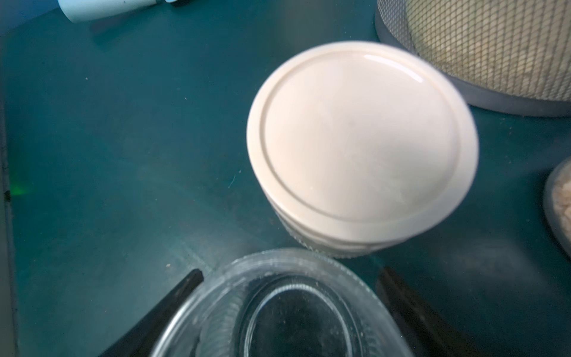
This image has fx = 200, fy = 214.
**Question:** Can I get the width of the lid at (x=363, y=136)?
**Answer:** From the image, the width of the lid at (x=363, y=136) is estimated at 81 mm.

